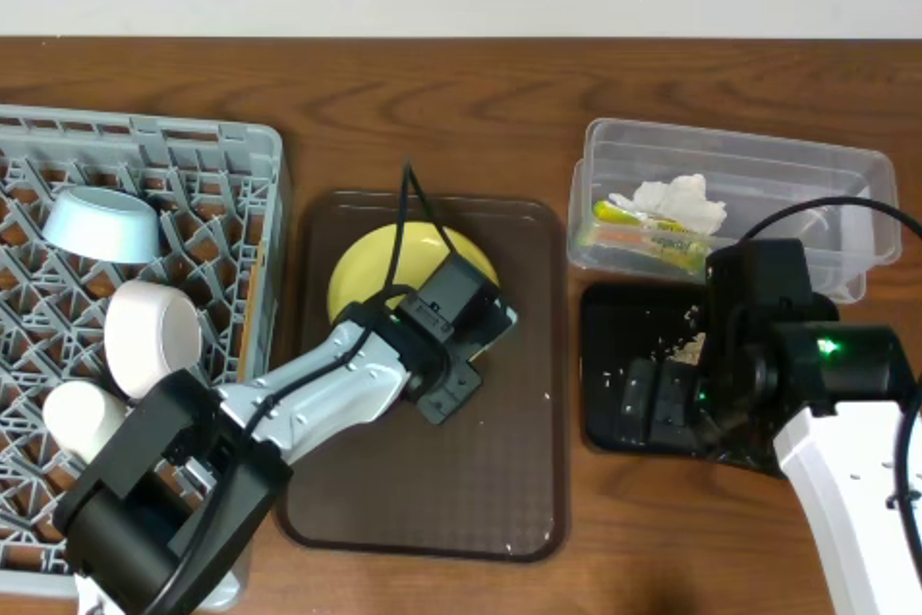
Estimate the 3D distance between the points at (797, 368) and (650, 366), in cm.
21.4
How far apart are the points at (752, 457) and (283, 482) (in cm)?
38.9
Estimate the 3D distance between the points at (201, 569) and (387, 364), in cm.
21.5
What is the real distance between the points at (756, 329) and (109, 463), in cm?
39.0
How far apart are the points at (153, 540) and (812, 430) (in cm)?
36.5
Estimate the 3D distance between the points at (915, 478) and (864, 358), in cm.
7.1
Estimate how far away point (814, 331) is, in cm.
50.6
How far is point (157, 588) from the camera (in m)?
0.48
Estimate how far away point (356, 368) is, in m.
0.60
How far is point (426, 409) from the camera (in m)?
0.83
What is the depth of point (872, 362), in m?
0.49
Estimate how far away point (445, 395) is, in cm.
82.7
